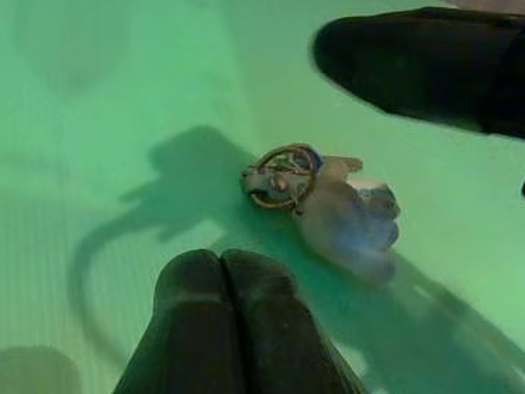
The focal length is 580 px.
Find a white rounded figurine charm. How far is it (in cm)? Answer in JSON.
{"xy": [345, 217], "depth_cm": 20.9}
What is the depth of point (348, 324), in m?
0.211
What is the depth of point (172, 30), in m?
0.305
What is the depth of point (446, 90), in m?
0.152
